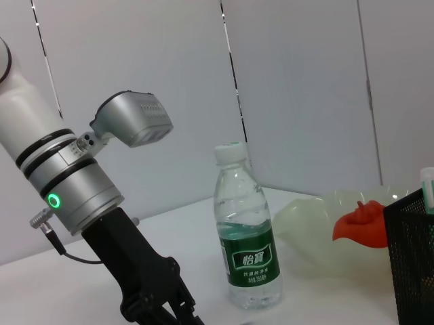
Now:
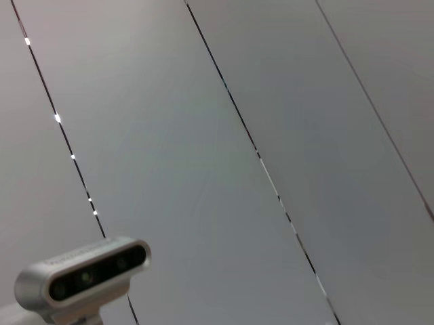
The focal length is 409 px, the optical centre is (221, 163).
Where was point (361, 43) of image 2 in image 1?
out of view
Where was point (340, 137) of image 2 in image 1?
out of view
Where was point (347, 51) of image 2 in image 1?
out of view
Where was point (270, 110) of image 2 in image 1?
out of view
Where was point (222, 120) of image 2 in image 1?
out of view
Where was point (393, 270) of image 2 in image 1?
[316, 137]
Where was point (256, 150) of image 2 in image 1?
out of view
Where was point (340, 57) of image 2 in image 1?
out of view
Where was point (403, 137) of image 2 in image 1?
[371, 9]
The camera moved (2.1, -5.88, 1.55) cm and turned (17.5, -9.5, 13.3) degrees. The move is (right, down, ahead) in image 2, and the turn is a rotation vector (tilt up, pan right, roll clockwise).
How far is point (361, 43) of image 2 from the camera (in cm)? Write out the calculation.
Match in image 1: out of view, so can't triangulate
Estimated depth: about 60.7 cm
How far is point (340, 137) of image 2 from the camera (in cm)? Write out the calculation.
Match in image 1: out of view, so can't triangulate
Estimated depth: about 72.3 cm
